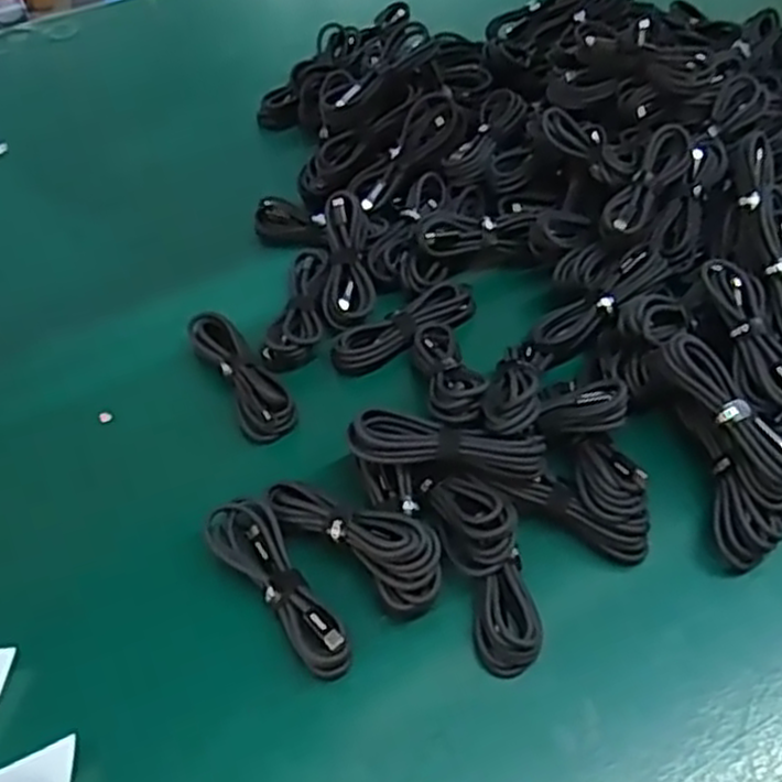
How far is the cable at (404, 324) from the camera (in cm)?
57.7
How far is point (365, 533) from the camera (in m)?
0.44
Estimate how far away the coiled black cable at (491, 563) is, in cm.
44.4
